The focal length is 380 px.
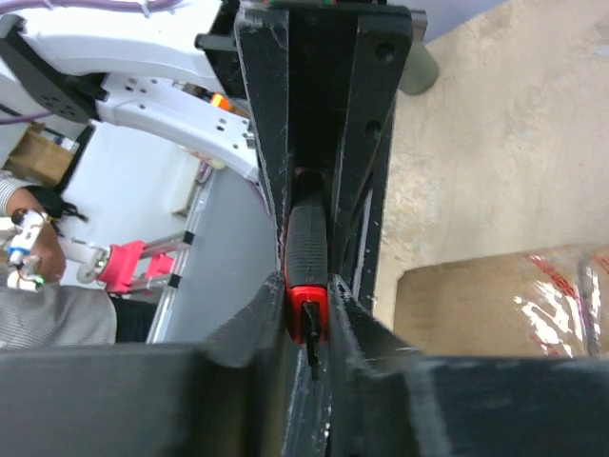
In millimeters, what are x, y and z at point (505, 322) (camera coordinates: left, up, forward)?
(-85, -39, 163)

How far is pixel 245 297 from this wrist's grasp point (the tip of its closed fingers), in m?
0.527

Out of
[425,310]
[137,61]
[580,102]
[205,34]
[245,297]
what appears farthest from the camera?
[245,297]

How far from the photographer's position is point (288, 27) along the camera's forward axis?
0.505 ft

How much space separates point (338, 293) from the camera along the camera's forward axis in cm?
11.5

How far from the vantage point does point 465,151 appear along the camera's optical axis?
449 mm

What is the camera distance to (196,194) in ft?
3.231

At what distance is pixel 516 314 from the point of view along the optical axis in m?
0.161

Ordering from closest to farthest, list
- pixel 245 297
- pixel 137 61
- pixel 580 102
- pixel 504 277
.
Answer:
1. pixel 504 277
2. pixel 137 61
3. pixel 580 102
4. pixel 245 297

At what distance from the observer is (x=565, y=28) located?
1.368ft

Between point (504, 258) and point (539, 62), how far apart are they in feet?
1.192

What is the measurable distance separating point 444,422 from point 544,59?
0.511 m

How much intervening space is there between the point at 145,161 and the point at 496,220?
212.6 cm

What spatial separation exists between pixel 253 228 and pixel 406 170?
0.336m

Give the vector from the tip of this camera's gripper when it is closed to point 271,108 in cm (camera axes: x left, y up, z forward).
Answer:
(1.6, 7.3, 1.5)

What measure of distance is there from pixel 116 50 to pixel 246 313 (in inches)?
12.30

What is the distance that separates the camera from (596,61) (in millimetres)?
377

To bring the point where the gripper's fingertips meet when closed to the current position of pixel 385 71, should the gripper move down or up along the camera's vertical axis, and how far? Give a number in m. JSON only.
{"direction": "up", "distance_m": 0.085}

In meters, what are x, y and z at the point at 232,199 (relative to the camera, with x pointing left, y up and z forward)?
(0.179, 0.079, 0.844)

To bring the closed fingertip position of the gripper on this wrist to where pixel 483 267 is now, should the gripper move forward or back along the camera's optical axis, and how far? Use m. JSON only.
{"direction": "forward", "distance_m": 0.033}

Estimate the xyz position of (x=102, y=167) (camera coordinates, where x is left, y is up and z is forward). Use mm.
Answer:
(1121, 359, 1982)

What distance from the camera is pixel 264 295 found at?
0.371 ft

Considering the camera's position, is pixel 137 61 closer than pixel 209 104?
Yes

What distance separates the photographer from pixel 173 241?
935 millimetres

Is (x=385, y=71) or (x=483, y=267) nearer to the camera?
(x=385, y=71)

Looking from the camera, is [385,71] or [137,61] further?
[137,61]

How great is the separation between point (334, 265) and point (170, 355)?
151 millimetres
